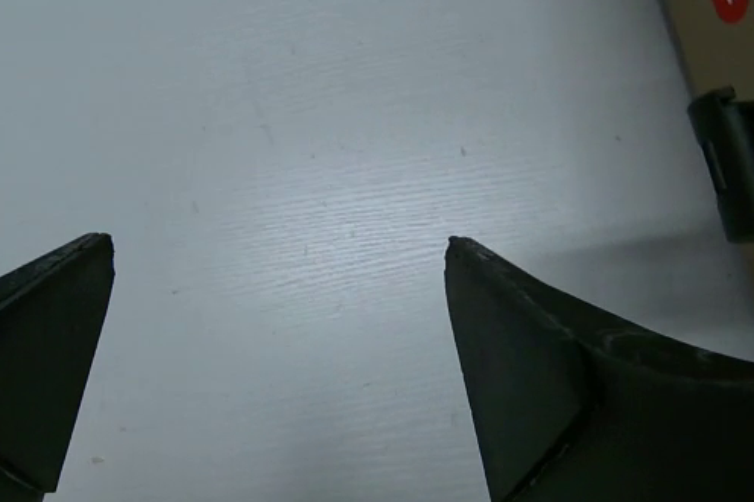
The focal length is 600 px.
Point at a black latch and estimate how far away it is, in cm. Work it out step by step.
Position in the image: (745, 139)
Edge pixels: (741, 102), (741, 241)
Apparent size = 241 - 102 = 139 px
Physical size ≈ 4.6 cm
Depth = focal length * physical size / apparent size = 600 * 4.6 / 139 = 19.9 cm
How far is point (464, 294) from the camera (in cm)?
13.1
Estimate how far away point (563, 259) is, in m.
0.333
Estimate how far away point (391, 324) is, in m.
0.334
